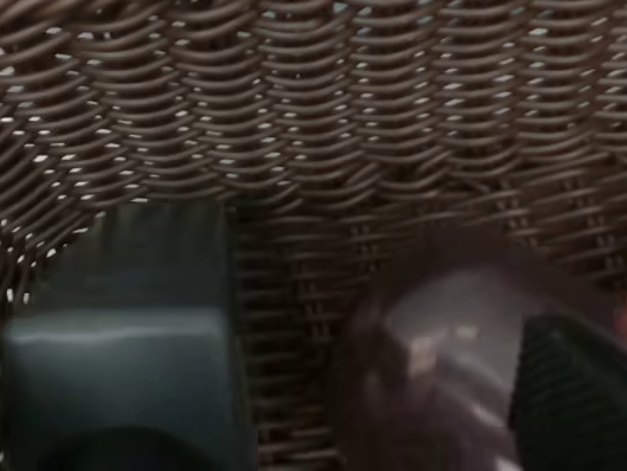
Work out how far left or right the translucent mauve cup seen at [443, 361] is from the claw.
1.6 in right

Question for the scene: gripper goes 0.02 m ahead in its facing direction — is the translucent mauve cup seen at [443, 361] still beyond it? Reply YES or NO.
YES

